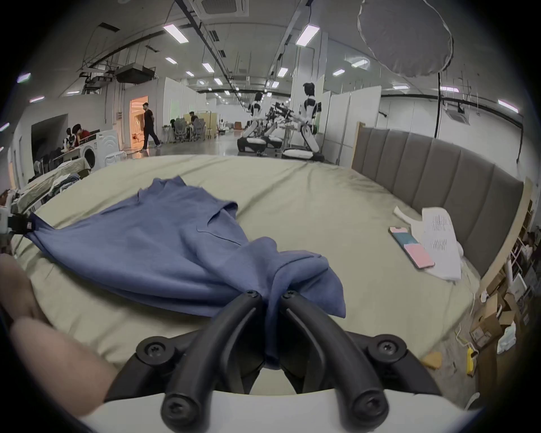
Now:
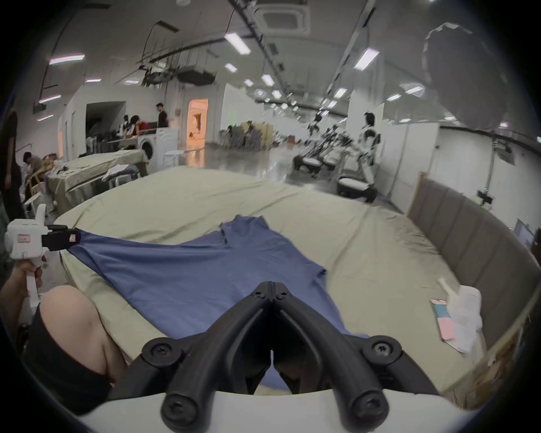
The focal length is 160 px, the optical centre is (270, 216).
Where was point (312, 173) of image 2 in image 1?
[257, 152]
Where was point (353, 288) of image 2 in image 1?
[274, 222]
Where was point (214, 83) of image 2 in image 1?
[154, 79]
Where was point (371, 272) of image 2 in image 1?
[301, 207]
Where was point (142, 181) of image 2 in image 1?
[81, 180]
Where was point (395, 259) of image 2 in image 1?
[334, 196]
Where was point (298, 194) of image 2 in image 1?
[228, 160]
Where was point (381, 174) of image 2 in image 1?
[327, 143]
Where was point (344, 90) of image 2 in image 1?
[286, 69]
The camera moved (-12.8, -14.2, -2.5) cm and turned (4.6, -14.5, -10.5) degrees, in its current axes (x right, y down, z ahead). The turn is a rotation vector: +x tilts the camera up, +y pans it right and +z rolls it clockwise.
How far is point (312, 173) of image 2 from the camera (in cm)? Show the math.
In image 1: (257, 152)
Lens distortion: small
Corrected for the turn = (257, 152) rotated by (-4.6, 14.5, 10.5) degrees = (308, 168)
Shift in y = 168 - 173 = -5 px, too small to triangulate
Depth by eye ≈ 373.5 cm
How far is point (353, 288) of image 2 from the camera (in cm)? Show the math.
In image 1: (274, 222)
Lens distortion: too large to triangulate
Depth by eye ≈ 36.2 cm
